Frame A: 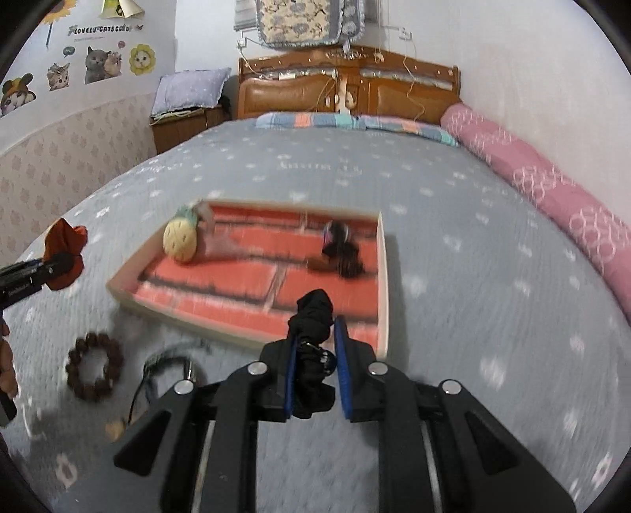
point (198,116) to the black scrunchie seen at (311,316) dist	1937 mm
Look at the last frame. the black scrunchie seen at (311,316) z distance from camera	120 mm
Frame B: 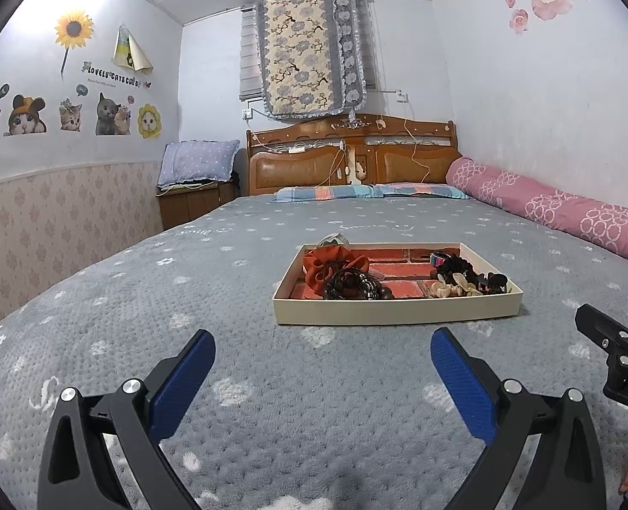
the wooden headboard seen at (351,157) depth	1953 mm
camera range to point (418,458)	126 mm
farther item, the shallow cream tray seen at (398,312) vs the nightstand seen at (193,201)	the nightstand
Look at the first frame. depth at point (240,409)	56 mm
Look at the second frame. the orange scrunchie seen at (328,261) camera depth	387 mm
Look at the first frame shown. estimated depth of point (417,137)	1220 mm
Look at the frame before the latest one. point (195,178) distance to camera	595 mm
